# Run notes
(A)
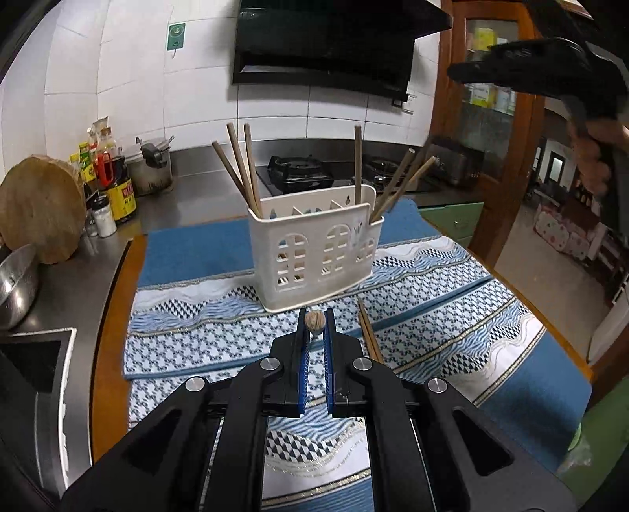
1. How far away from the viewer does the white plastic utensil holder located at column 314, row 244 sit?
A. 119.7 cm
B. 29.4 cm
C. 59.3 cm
B.
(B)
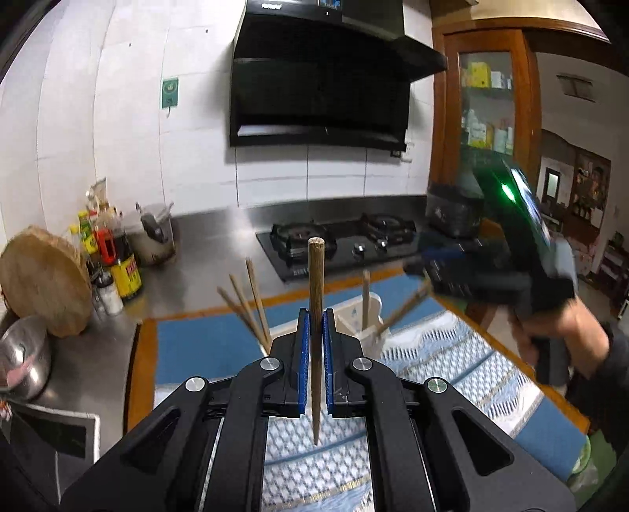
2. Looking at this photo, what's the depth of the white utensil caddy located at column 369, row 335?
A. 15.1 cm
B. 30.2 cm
B.
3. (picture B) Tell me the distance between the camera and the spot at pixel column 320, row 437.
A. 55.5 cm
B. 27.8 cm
B.
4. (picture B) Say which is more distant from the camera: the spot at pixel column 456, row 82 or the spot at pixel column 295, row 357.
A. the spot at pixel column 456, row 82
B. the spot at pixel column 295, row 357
A.
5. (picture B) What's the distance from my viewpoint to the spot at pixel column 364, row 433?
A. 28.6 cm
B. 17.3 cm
A.
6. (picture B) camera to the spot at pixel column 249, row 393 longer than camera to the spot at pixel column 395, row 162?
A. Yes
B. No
B.
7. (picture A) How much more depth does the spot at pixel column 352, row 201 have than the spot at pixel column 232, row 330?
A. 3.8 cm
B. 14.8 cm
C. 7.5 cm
C.
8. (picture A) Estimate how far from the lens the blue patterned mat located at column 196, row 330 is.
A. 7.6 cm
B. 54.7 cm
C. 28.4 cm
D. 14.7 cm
C.
